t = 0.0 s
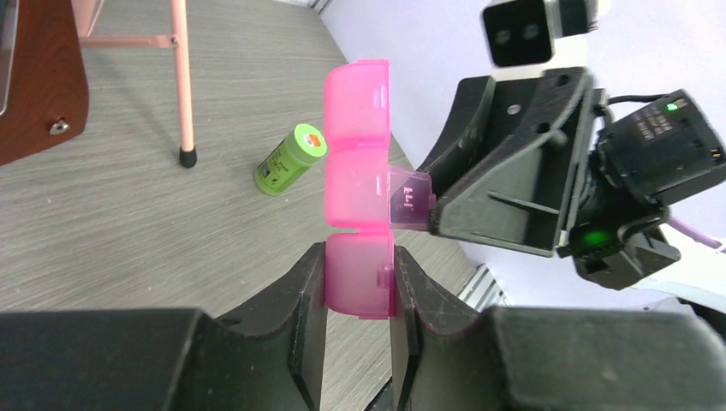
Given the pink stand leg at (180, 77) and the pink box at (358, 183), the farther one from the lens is the pink stand leg.
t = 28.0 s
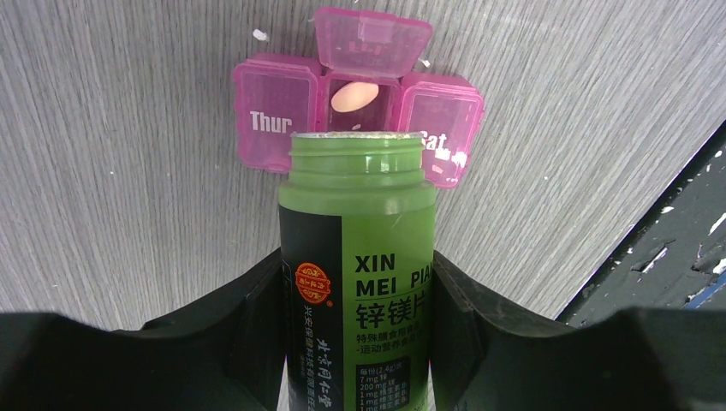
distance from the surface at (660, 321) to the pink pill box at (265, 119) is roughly 0.120 meters
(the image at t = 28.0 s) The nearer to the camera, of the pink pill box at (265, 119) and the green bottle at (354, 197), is the green bottle.
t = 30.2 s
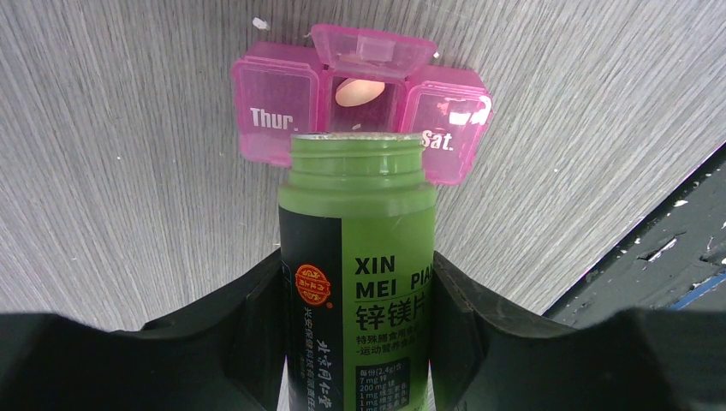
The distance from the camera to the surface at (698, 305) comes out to 0.221 meters.
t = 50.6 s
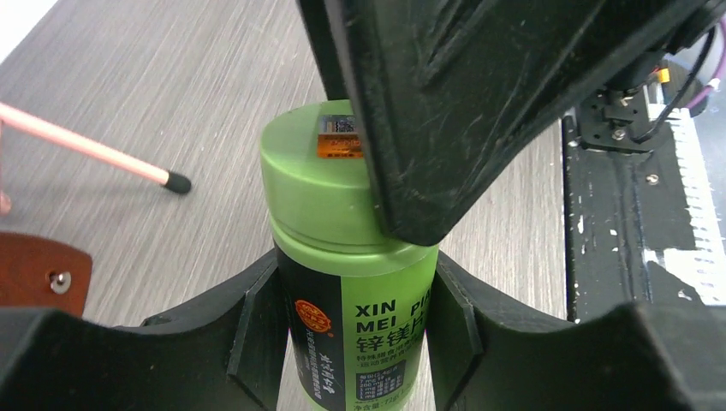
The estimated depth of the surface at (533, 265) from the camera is 0.330 meters.
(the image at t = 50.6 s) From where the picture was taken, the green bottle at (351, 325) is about 0.102 meters away.
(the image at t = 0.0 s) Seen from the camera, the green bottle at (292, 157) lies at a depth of 0.464 meters.
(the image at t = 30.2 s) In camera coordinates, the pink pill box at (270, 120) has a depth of 0.126 meters.
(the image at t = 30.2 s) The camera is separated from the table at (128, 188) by 0.181 meters.
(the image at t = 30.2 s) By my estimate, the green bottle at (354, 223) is 0.094 meters from the camera.
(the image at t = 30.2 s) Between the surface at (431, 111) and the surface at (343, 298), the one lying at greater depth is the surface at (431, 111).
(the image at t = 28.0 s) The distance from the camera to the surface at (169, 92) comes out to 0.146 meters.
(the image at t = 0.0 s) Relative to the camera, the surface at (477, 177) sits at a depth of 0.167 meters.
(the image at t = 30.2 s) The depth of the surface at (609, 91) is 0.138 meters.
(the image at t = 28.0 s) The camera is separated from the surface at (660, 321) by 0.035 meters.
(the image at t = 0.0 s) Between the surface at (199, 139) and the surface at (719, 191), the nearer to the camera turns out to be the surface at (199, 139).
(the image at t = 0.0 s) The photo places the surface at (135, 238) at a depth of 0.378 meters.
